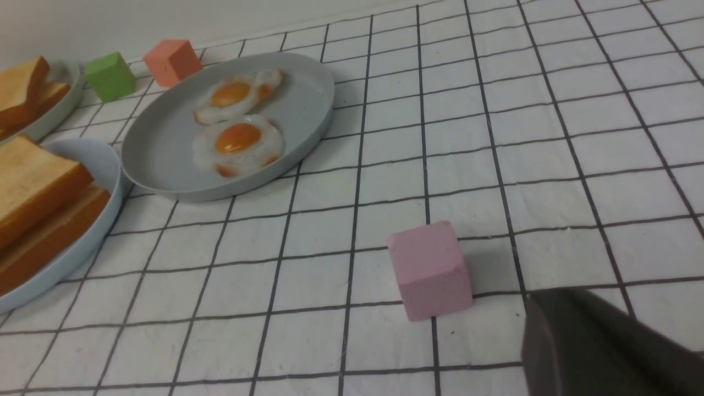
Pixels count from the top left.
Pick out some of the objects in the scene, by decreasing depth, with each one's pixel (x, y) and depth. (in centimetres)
gray plate: [69, 72]; 57.7 cm
toasted bread slice: [51, 93]; 53.6 cm
toasted bread slice: [21, 85]; 52.1 cm
green cube: [110, 77]; 51.5 cm
orange cube: [171, 61]; 49.5 cm
fried egg: [235, 96]; 45.3 cm
light blue plate: [101, 160]; 43.2 cm
gray plate: [157, 155]; 42.9 cm
fried egg: [243, 145]; 40.3 cm
toasted bread slice: [35, 181]; 36.8 cm
toasted bread slice: [20, 261]; 35.2 cm
pink cube: [432, 274]; 24.4 cm

